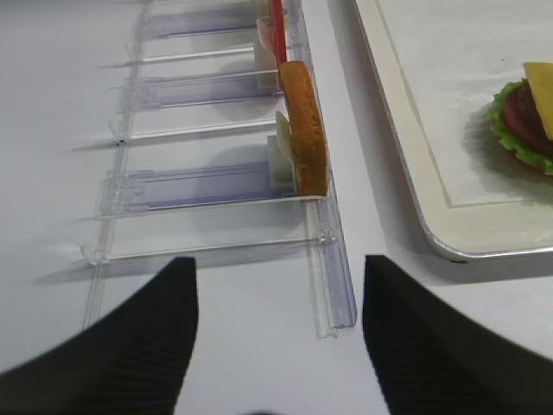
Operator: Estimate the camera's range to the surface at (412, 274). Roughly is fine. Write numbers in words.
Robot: two hundred ninety-two millimetres
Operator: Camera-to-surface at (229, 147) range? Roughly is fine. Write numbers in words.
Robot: three hundred seventy millimetres
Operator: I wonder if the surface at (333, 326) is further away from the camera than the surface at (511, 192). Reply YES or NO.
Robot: NO
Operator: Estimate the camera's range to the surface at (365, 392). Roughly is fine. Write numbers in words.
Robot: two hundred fifty-two millimetres
